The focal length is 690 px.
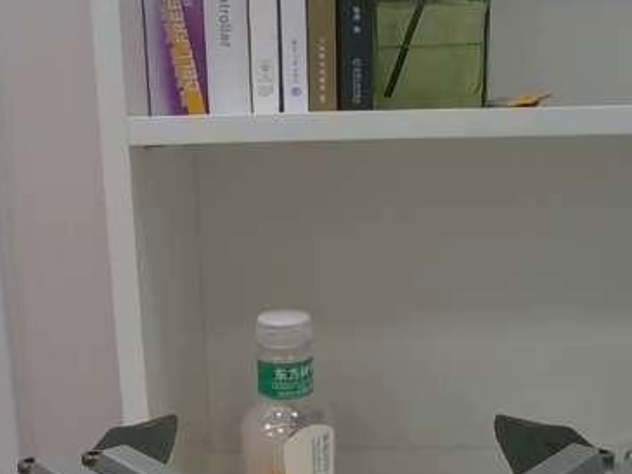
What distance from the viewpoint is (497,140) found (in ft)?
2.211

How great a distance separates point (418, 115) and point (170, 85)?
18.0cm

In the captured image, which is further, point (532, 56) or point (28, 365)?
point (28, 365)

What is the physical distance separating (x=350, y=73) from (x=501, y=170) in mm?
257

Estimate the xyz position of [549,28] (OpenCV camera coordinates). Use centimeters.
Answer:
(22.2, -19.8, 66.0)

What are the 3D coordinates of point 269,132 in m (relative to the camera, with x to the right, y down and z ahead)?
(-0.030, -0.067, 0.440)

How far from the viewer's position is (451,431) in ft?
2.350

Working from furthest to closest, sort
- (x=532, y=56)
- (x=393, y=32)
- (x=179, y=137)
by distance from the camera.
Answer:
(x=532, y=56) > (x=393, y=32) > (x=179, y=137)

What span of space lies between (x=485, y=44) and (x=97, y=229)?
41.4cm

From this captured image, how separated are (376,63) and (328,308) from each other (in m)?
0.263

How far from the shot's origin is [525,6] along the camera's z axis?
657 mm

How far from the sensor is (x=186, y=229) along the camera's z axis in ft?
2.044

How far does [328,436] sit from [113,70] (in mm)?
290

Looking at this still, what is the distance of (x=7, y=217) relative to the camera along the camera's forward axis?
697 mm

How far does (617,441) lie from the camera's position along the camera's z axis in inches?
27.98

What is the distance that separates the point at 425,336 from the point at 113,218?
374 mm

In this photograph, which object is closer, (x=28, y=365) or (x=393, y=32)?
(x=393, y=32)

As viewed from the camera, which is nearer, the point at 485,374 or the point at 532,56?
the point at 532,56

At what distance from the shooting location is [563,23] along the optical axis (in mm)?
659

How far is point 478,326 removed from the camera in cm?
70.0

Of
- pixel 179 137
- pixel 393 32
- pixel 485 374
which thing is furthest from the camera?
pixel 485 374

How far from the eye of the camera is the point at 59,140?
0.684 metres

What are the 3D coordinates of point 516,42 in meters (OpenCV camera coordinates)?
(0.191, -0.185, 0.662)
